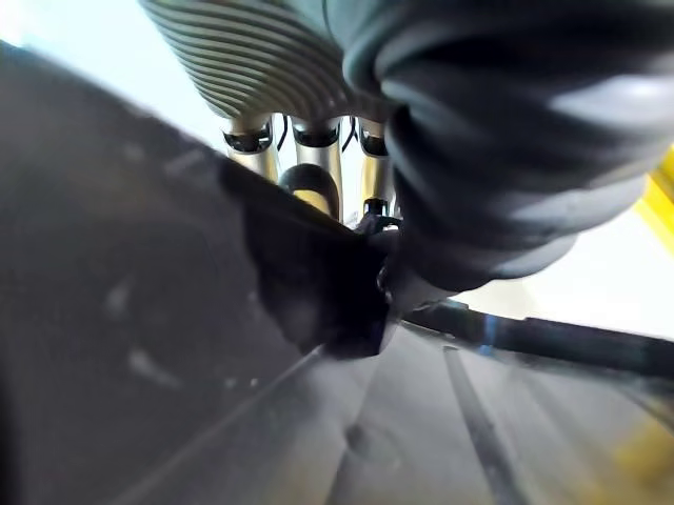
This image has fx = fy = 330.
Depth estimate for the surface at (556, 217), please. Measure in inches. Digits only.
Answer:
3.2
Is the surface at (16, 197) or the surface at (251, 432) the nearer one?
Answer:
surface at (16, 197)
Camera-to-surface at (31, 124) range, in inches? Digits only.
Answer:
3.7
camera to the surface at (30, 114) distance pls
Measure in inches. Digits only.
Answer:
3.7
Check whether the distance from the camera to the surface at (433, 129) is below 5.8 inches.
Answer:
Yes.
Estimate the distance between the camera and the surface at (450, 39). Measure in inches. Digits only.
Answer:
2.5
